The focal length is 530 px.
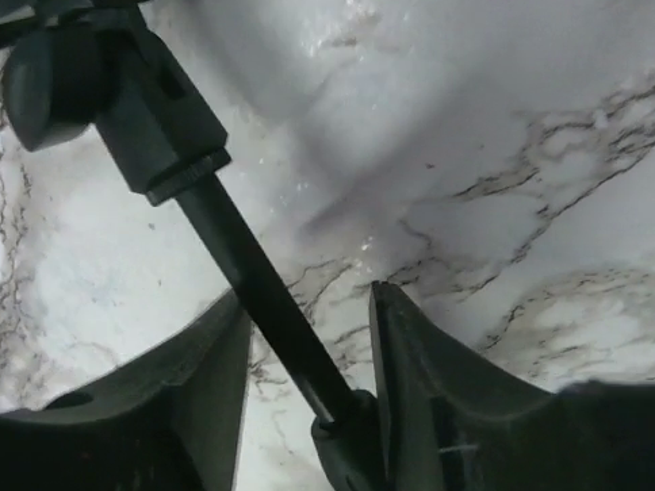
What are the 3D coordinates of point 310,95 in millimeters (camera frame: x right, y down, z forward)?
(-4, -40, 139)

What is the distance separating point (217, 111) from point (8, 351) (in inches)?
7.05

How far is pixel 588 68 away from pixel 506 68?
1.7 cm

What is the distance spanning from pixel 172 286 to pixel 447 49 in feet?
0.414

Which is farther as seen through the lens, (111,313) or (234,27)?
(111,313)

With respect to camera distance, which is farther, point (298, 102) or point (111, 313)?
point (111, 313)

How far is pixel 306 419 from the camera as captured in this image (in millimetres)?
209

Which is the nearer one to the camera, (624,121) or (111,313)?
(624,121)

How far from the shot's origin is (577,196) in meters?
0.131

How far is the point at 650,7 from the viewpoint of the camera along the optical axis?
10.6 centimetres

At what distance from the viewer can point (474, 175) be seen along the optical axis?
5.37 inches

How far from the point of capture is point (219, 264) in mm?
124

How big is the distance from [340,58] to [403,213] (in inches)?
1.78

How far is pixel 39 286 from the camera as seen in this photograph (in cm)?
21.9

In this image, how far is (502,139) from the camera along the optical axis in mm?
129

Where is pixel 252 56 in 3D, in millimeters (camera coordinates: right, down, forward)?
(-20, -50, 139)

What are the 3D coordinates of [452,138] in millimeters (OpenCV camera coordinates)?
(32, -27, 133)

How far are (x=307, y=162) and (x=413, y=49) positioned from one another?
0.142ft

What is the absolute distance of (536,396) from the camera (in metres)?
0.070

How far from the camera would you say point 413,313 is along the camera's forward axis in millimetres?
117

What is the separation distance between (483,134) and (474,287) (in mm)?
46

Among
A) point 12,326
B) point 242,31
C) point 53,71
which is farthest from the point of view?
point 12,326

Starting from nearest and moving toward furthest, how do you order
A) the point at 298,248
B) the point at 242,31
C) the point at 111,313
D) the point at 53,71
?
1. the point at 53,71
2. the point at 242,31
3. the point at 298,248
4. the point at 111,313
